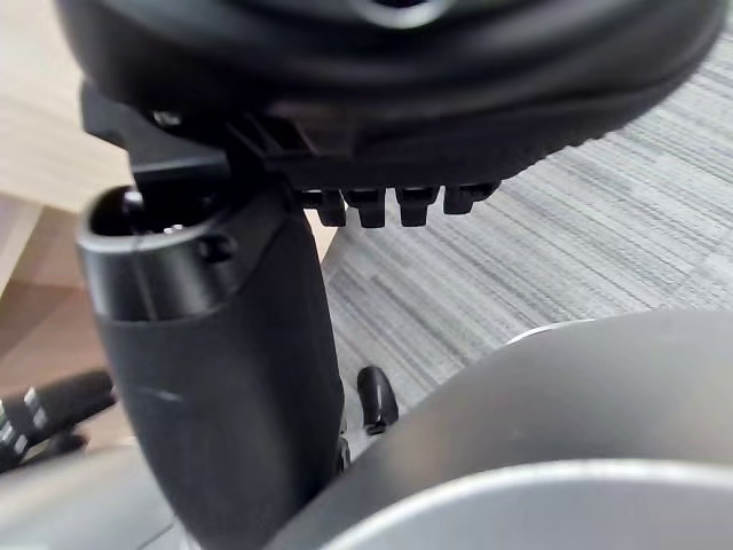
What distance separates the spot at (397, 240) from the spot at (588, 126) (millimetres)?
635 millimetres
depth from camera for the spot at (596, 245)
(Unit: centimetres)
53 centimetres
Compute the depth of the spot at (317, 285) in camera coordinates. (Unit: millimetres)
73 millimetres
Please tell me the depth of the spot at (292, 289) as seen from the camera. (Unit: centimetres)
6 centimetres
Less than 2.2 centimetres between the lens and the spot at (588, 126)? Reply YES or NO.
NO
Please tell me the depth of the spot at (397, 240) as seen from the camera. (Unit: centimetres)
68 centimetres
